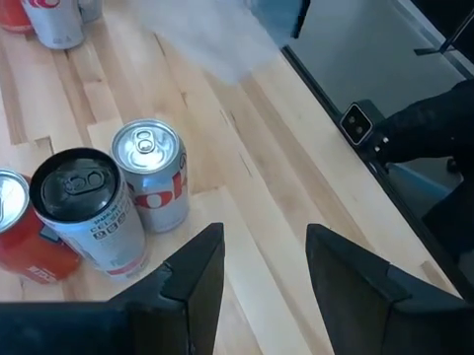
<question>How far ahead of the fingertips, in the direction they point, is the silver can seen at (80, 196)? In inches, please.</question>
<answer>3.4 inches.</answer>
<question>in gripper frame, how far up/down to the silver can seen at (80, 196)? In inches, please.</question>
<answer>0.9 inches down.</answer>
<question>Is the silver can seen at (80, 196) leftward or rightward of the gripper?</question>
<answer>Left.</answer>
